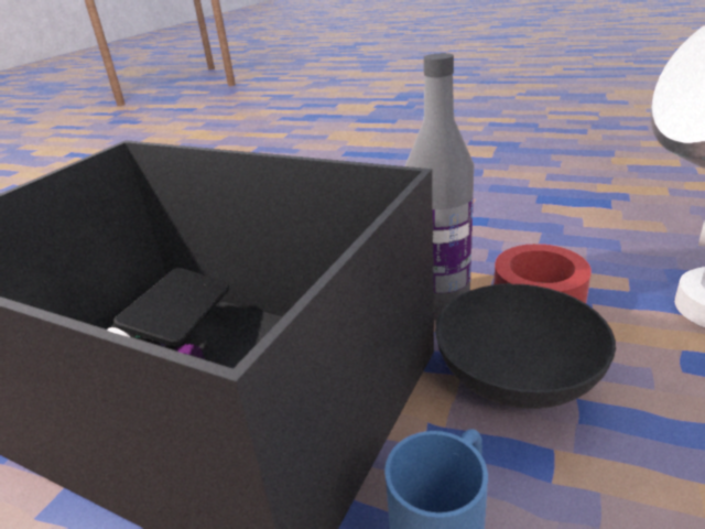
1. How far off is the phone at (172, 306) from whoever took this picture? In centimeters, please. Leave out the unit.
59.2
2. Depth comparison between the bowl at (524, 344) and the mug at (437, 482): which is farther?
bowl
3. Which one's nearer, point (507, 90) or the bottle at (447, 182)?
bottle at (447, 182)
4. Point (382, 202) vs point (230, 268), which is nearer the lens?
point (382, 202)
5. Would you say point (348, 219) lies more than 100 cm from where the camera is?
No.
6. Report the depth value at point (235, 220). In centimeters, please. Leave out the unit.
64.3
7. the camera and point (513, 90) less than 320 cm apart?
Yes.
